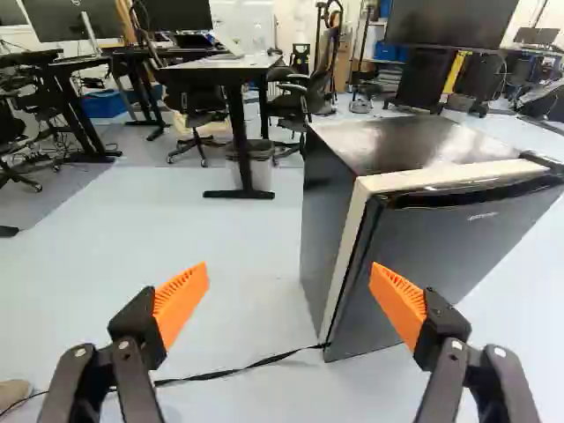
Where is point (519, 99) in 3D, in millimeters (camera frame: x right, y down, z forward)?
(4186, -2222, 3673)

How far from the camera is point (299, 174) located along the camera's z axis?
1.966 metres

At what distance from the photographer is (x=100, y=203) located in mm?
1660

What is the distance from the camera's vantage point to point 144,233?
1386 mm

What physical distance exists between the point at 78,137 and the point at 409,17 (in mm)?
4648

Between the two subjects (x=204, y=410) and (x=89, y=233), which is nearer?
(x=204, y=410)

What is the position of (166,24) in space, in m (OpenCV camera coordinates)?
(-0.969, -1.538, 1.597)

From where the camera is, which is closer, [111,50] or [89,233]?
[89,233]

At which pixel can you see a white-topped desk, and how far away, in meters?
(231, 70), 0.837 meters

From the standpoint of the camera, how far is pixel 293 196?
1705mm

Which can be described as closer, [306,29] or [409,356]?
[409,356]

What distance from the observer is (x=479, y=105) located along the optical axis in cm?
344.9

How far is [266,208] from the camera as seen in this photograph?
5.192 feet

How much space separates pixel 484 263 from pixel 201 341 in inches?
41.21

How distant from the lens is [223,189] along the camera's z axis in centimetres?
178.7

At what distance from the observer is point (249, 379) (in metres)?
0.798

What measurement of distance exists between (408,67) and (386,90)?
0.917 meters

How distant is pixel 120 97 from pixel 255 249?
14.872 feet
